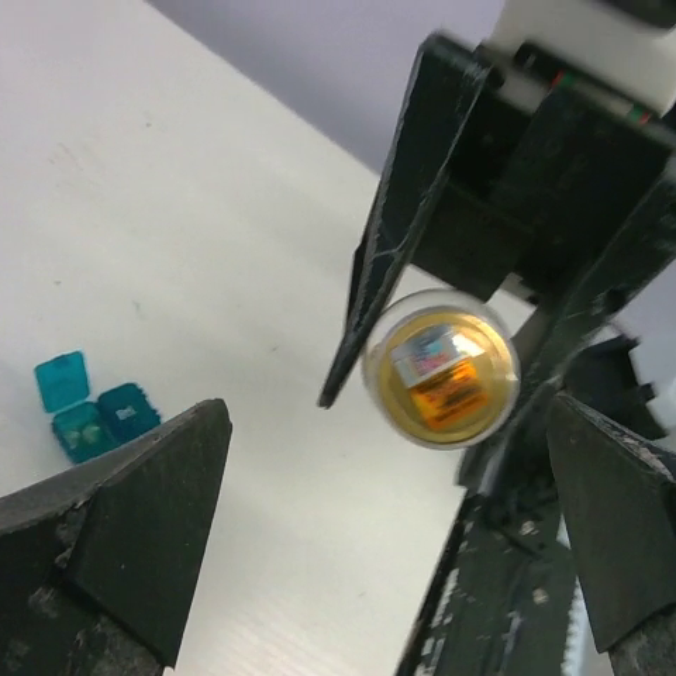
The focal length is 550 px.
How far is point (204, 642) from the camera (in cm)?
32.5
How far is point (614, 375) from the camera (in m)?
0.433
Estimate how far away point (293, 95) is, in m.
0.744
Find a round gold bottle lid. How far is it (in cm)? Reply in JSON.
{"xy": [440, 359], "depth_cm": 14.8}
